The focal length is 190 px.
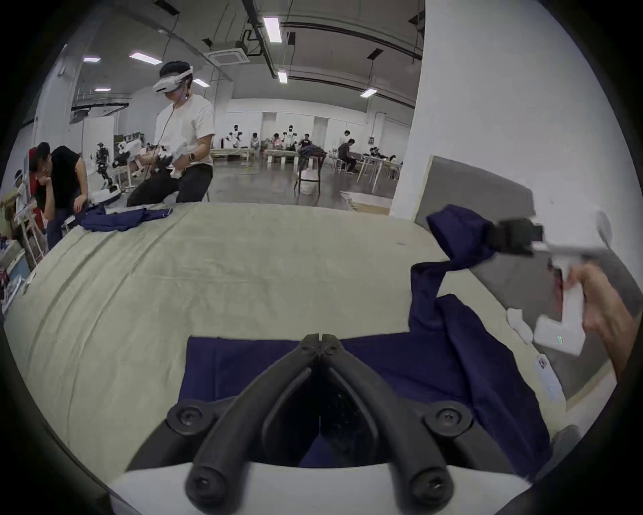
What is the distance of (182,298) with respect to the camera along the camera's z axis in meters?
0.303

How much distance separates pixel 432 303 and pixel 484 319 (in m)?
0.231

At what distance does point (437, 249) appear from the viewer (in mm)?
696

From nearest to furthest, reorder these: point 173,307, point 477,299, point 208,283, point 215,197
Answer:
point 173,307
point 208,283
point 477,299
point 215,197

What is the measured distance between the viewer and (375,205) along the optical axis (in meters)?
2.940

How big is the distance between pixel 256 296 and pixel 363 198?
10.373 ft

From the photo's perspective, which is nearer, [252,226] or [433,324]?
[433,324]

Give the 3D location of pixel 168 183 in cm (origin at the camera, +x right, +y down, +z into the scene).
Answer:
(-93.8, -45.4, 86.0)

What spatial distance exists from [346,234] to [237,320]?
18.53 inches

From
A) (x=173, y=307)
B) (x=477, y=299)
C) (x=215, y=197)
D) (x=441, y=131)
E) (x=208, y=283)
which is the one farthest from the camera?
(x=215, y=197)

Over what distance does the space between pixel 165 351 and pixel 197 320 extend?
8.3cm

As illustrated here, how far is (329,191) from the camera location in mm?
3363

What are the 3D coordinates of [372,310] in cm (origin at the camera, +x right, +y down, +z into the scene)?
(10.4, 10.7, 37.1)

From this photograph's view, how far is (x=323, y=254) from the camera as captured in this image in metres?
0.521

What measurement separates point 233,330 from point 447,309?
1.351ft

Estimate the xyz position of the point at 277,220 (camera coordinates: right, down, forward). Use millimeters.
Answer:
(-160, -137, 672)

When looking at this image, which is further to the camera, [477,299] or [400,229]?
[400,229]

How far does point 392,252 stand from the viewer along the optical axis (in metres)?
0.597

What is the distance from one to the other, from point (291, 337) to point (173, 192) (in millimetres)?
1211

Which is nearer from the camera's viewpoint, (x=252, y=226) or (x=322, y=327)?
(x=322, y=327)

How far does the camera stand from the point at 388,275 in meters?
0.484

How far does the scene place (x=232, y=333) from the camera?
0.273m

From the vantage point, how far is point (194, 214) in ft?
2.082
